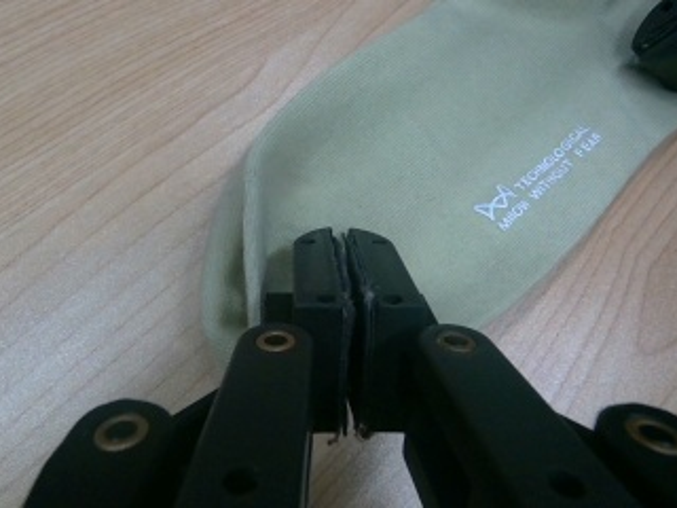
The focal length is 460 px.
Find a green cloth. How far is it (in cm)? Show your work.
Location: (462, 144)
Edges: (343, 64), (536, 280)
Apparent size = √((536 − 343)² + (280 − 64)²) = 290 px
Real size ≈ 7.0 cm
Distance from the camera = focal length × real size ÷ apparent size = 460 × 7.0 ÷ 290 = 11.1 cm
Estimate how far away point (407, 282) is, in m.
0.080
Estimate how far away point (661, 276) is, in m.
0.123
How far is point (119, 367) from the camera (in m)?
0.105
